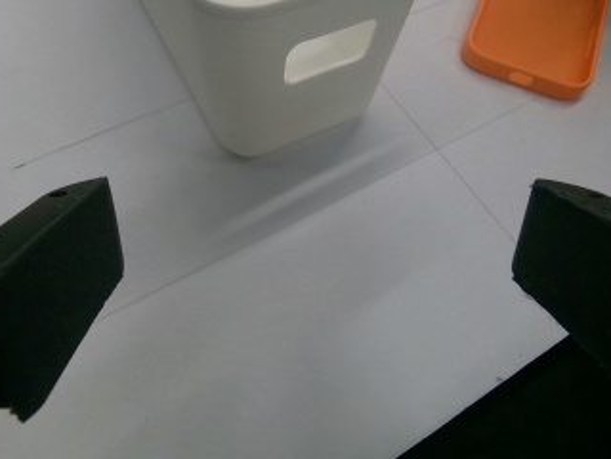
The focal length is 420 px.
further back: the case located at 541,44 or the spot at 128,364 = case located at 541,44
further back: the spot at 126,333 or the spot at 2,152 = spot at 2,152
further back: the spot at 527,425 or the spot at 468,121 = spot at 468,121
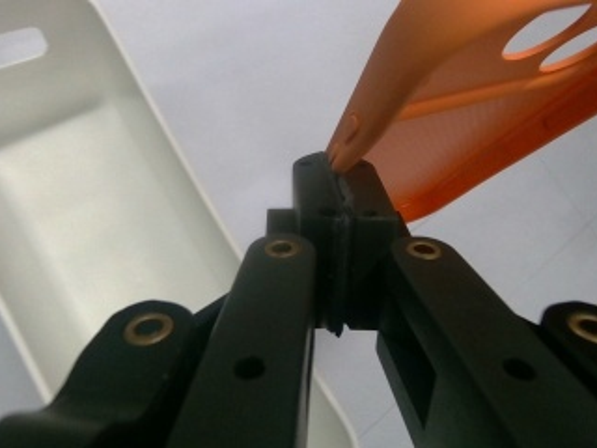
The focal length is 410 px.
further back: the bin located at 75,206 or the spot at 357,56 = spot at 357,56
further back: the spot at 45,264 or the spot at 155,64 = spot at 155,64
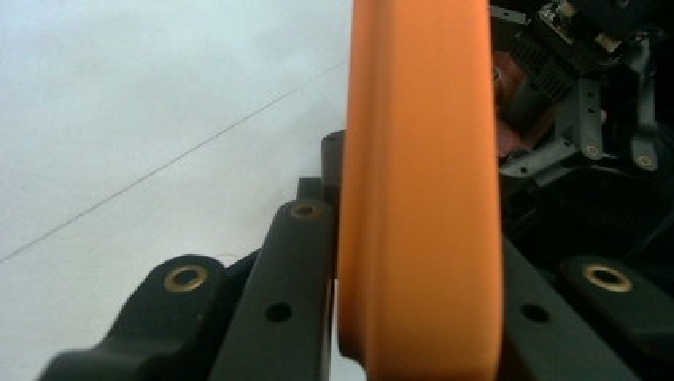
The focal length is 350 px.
further back: the spot at 283,100 or the case located at 422,197 = spot at 283,100
further back: the spot at 320,110 or the spot at 108,143 = spot at 320,110
